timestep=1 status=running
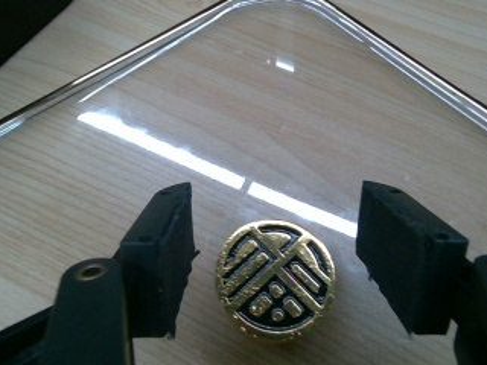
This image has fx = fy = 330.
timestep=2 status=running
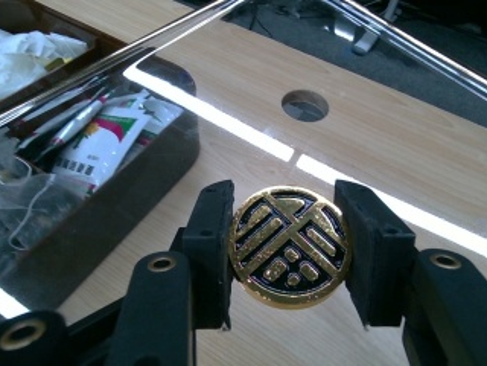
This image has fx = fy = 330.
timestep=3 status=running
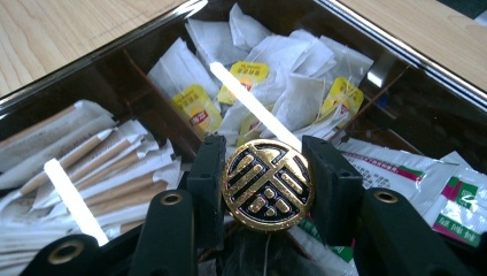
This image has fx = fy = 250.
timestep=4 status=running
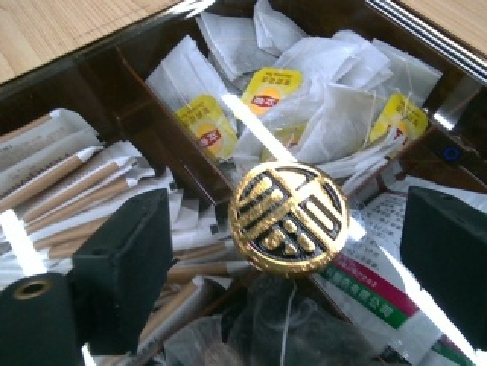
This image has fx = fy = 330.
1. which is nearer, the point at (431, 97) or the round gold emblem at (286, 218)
The round gold emblem at (286, 218).
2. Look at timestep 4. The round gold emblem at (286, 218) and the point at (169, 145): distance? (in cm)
Approx. 11.4 cm.
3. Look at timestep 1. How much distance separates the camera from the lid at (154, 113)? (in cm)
Approx. 14.9 cm.
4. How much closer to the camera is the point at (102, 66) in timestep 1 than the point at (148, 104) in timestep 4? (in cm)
2.8 cm.
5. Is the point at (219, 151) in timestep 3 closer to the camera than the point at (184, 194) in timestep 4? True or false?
True.
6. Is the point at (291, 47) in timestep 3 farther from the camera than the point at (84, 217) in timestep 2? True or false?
False.
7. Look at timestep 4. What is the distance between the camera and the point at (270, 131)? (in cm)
Approx. 13.9 cm.
